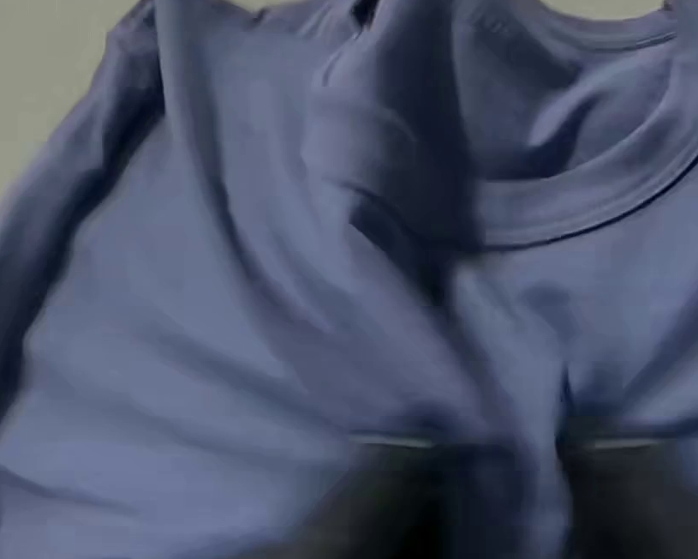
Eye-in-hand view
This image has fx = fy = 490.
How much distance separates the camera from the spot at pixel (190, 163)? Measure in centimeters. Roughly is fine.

Close to 20cm.

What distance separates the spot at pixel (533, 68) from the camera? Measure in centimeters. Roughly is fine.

15cm from the camera.

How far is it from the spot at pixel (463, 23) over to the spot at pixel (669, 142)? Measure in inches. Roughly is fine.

I'd say 3in.

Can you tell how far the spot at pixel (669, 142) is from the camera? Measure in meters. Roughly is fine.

About 0.13m.

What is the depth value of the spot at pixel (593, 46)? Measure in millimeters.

That's 144mm.

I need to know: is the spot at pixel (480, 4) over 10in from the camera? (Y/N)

N

